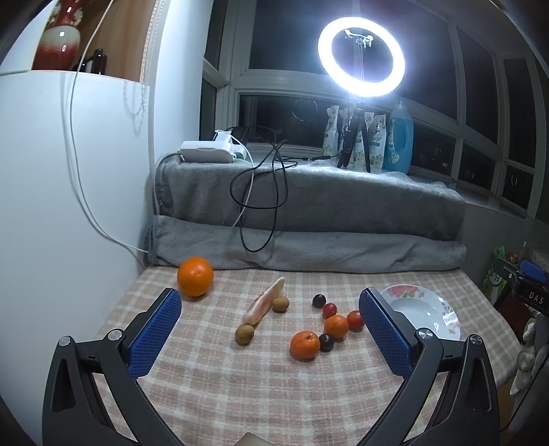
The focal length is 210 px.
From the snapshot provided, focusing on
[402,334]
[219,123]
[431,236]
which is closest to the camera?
[402,334]

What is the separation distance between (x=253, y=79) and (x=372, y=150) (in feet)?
2.339

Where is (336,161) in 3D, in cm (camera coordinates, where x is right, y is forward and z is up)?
(20.6, 62.1, 20.9)

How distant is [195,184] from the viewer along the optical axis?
421 millimetres

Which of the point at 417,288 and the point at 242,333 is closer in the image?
the point at 242,333

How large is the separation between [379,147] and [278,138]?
60.4cm

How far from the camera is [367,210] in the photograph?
43.2 cm

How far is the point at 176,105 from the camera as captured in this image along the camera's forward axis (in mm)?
454

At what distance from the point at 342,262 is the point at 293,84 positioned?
0.978 metres

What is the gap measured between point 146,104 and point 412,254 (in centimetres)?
69.7

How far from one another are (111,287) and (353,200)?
0.508 metres

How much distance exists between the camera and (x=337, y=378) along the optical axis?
21.2cm

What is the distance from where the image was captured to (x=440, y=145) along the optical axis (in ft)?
3.356

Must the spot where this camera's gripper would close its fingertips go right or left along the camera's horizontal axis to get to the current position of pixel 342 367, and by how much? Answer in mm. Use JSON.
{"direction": "right", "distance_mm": 97}

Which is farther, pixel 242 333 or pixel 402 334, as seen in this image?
pixel 242 333

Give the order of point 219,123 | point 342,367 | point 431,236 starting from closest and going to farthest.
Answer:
point 342,367
point 431,236
point 219,123

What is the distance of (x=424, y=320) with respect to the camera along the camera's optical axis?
28.0 cm

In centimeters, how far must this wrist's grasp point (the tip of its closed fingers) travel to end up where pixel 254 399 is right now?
17.4

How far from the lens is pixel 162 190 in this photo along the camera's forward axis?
416mm

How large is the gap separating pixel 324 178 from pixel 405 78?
1207 millimetres

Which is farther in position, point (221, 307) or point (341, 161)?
point (341, 161)

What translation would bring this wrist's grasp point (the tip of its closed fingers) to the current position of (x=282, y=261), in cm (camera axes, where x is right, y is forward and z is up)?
(2.4, 29.5, -3.4)

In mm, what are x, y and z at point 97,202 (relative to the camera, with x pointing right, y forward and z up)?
(-281, 255, 41)

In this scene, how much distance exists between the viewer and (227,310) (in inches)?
12.68

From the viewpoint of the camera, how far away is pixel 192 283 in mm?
319

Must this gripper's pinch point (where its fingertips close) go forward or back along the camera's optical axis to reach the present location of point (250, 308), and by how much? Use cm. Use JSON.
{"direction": "forward", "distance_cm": 16.1}

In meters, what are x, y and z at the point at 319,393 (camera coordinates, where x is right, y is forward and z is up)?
(0.059, 0.191, -0.199)
